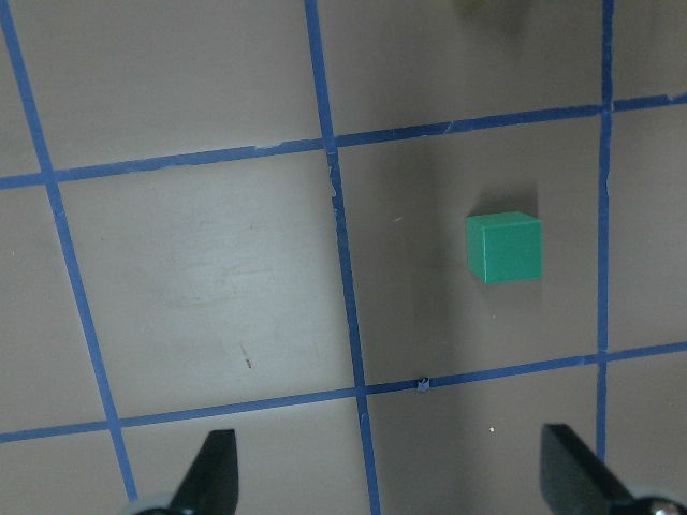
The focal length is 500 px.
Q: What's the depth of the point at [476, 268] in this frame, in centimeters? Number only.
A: 43.2
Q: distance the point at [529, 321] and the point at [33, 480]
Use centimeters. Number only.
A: 50.9
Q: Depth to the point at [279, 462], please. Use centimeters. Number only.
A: 49.9
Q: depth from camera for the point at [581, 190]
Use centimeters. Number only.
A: 44.5
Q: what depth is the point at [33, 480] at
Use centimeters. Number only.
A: 48.9
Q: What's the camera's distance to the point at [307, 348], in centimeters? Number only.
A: 47.0
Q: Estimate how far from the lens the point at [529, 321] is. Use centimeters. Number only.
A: 47.4
